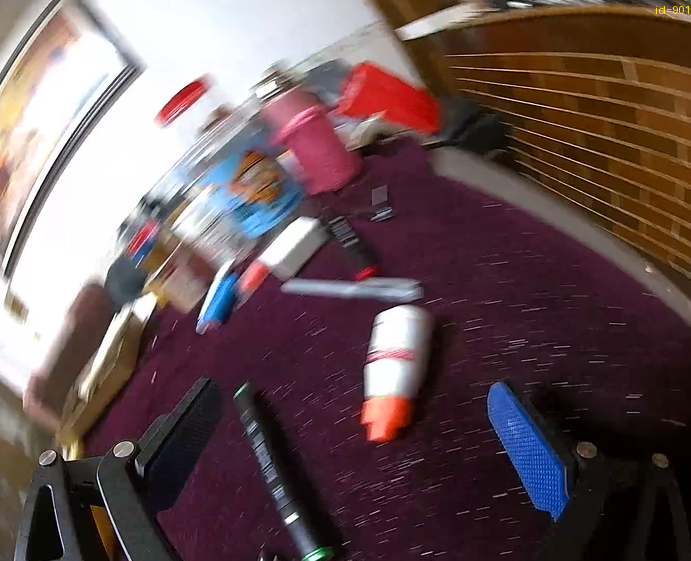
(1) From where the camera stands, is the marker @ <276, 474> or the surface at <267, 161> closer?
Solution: the marker @ <276, 474>
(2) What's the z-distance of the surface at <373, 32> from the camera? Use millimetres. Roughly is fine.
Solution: 1304 millimetres
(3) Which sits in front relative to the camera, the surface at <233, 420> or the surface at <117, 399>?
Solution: the surface at <233, 420>
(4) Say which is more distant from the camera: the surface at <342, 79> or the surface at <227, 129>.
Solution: the surface at <342, 79>
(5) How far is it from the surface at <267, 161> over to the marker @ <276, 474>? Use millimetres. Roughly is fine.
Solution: 313 millimetres
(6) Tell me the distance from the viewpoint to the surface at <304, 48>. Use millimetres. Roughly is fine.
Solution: 1291 millimetres
